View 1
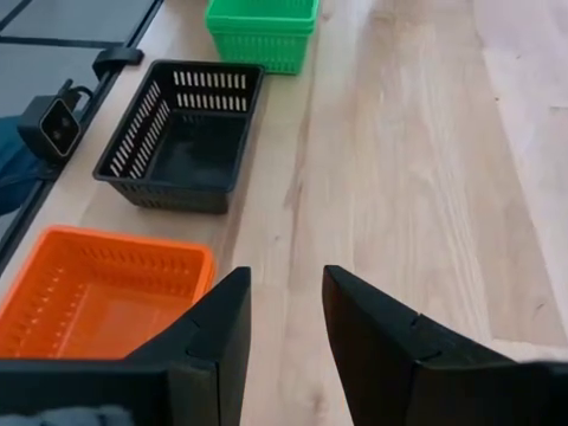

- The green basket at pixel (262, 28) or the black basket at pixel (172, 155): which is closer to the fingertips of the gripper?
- The black basket.
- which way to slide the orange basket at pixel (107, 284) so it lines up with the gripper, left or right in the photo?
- Right.
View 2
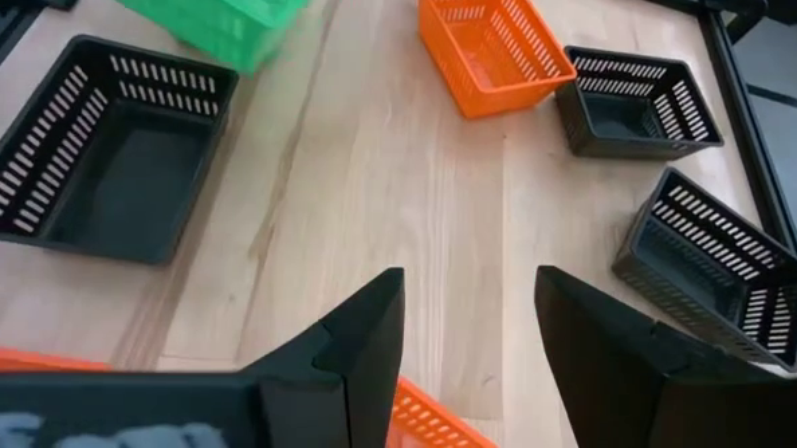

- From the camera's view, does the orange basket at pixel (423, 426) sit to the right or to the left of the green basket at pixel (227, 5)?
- Right.
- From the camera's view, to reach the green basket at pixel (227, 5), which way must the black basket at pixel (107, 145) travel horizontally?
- Right.
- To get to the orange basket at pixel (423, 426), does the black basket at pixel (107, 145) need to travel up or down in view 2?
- Down.
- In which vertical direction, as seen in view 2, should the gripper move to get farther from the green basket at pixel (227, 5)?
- Down.
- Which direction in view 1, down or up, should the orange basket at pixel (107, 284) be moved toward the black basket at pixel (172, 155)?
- Up.
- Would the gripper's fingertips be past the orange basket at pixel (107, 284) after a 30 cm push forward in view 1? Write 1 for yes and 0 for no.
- 1
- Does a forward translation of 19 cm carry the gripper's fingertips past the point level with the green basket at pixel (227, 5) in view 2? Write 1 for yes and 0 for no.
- 0
